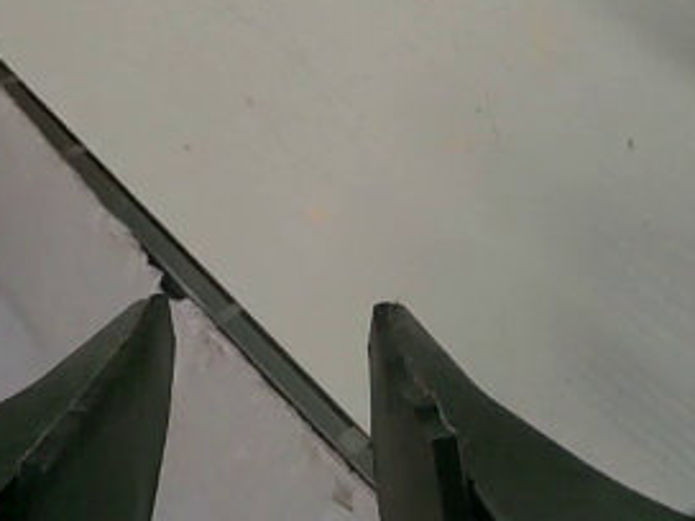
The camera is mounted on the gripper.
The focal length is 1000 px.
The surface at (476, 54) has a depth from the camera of 249 mm.
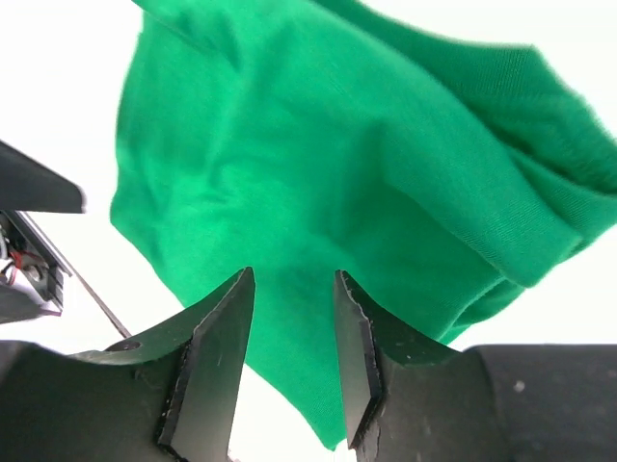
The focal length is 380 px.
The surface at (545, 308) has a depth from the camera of 152 mm.
